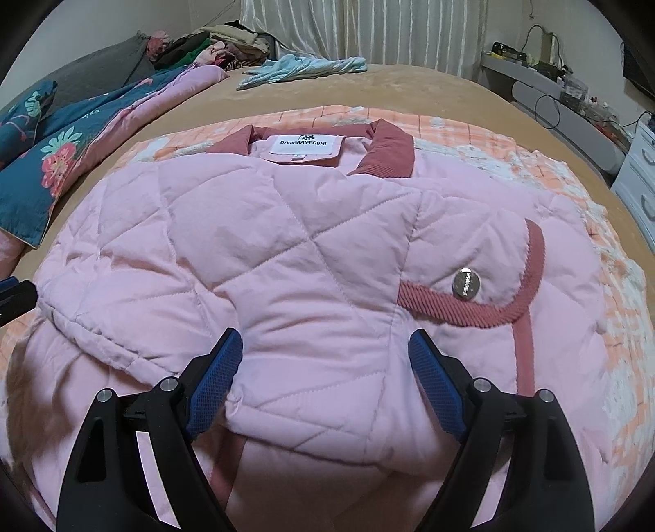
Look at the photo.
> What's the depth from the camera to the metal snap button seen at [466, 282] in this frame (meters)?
Looks like 0.105 meters.
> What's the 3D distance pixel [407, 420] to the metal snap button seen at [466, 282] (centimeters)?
~6.7 centimeters
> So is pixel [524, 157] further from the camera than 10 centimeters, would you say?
Yes.
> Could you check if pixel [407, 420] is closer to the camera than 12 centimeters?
Yes.
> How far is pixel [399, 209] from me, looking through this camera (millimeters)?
Pixel [399, 209] sits about 118 millimeters away.
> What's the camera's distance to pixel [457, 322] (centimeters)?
It's about 10.2 centimeters away.
